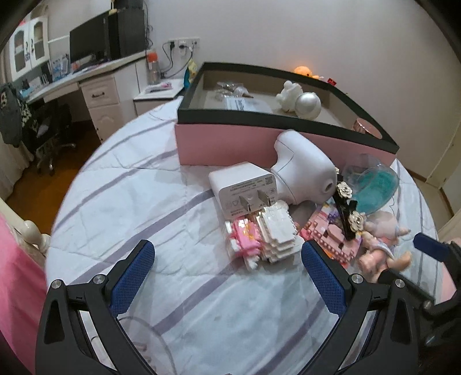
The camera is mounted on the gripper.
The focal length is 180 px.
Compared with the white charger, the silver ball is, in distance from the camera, farther.
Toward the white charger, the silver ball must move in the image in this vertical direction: down.
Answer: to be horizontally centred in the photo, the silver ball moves left.
